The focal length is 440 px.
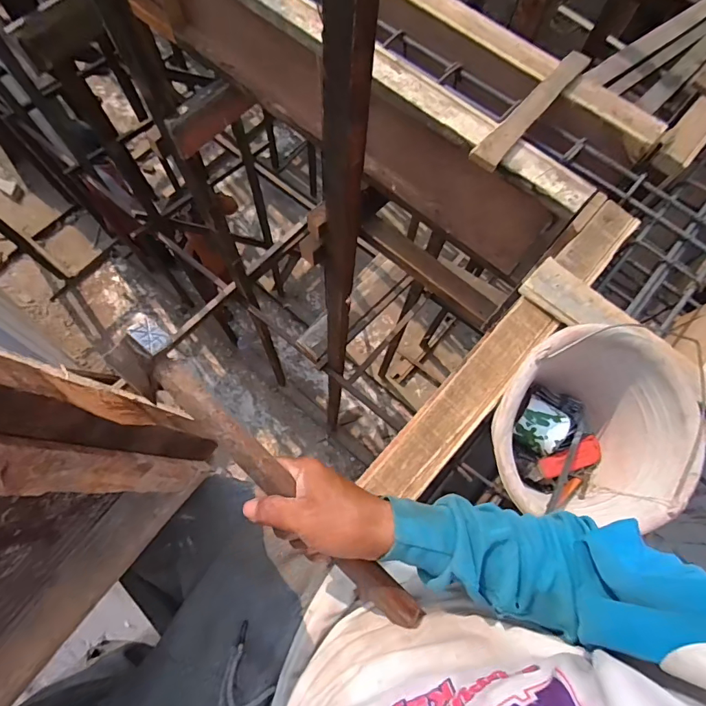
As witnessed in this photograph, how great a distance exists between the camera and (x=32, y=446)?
26.6 centimetres

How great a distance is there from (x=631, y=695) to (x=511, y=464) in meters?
0.31

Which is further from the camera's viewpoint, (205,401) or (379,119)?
(379,119)

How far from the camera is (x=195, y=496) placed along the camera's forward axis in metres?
0.51

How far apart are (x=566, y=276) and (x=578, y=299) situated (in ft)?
0.15

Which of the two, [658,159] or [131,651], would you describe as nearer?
[131,651]

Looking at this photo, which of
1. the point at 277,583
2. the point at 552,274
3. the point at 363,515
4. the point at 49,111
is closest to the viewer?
the point at 363,515

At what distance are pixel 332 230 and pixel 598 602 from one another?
37.53 inches

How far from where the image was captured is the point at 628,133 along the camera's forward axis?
0.87m

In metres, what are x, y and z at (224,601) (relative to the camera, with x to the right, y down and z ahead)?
(-0.144, 0.278, 0.490)

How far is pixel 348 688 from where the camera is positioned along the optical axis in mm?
345

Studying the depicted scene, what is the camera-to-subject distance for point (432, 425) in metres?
0.66

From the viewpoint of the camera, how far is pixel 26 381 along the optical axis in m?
0.26

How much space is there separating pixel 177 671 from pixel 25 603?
0.18 meters

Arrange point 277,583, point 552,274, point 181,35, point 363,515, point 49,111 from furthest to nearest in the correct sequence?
point 49,111
point 181,35
point 552,274
point 277,583
point 363,515

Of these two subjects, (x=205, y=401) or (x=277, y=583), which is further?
(x=277, y=583)

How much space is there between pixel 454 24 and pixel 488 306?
0.64m

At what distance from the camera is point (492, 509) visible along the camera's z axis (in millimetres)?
378

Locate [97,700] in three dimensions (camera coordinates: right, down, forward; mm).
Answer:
(-277, 377, 476)

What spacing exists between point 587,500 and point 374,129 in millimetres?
922

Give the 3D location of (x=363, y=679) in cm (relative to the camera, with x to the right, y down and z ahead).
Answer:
(0.8, 25.8, 34.7)

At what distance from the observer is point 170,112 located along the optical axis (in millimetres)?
1203

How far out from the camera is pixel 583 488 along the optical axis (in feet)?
2.01
